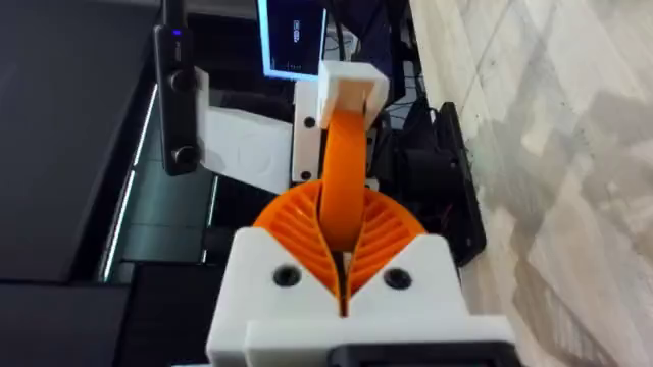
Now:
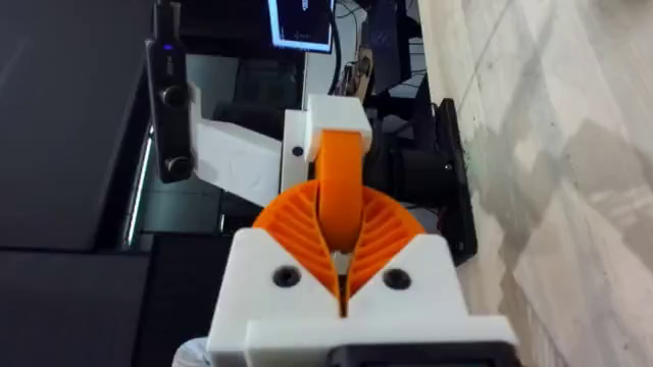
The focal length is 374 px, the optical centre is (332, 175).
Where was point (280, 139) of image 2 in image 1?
[290, 121]
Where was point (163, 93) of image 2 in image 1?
[171, 78]
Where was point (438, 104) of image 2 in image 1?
[438, 109]
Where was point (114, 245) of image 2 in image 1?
[91, 278]
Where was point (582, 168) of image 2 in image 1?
[598, 139]
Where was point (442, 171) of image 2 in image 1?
[446, 170]
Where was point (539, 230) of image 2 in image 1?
[554, 210]
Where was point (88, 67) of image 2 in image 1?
[76, 94]
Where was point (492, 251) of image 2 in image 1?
[502, 243]
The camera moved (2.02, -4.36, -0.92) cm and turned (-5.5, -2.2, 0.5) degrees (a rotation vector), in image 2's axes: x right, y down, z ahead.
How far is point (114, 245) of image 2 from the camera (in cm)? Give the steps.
Same point in image 1: (91, 278)
Lens distortion: small
Corrected for the turn = (91, 278) rotated by (5.5, 2.2, -0.5) degrees = (116, 240)
Parallax in y = 240 - 245 = -5 px, too small to triangulate
Depth by eye ≈ 233.3 cm
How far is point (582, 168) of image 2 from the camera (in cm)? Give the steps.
Same point in image 1: (598, 139)
Lens distortion: small
Corrected for the turn = (598, 139) rotated by (5.5, 2.2, -0.5) degrees = (624, 98)
Parallax in y = 98 - 168 = -70 px
Pixels from centre = 98 - 175 = -77 px
Depth = (focal length × move down - pixels from centre × move ahead) / parallax = (374 × (-4.36) - (-77) × (-0.92)) / (-70) = (-1630.64 - 70.84) / (-70) = -1701.48 / (-70) = 24.3 cm
